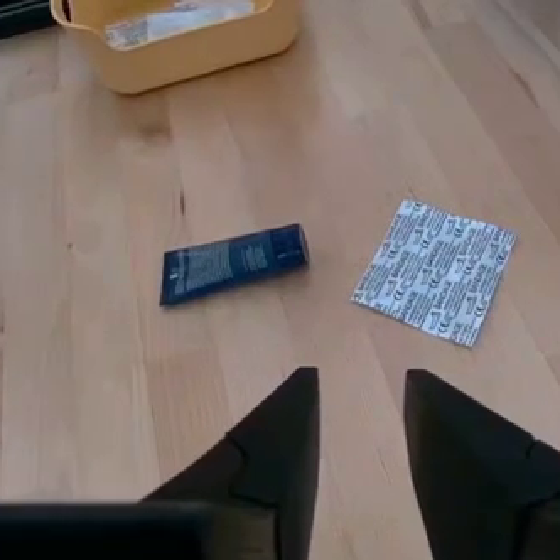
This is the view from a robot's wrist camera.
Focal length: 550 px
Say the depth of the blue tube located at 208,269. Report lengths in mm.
364 mm
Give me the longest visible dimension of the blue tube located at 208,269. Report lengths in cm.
10 cm
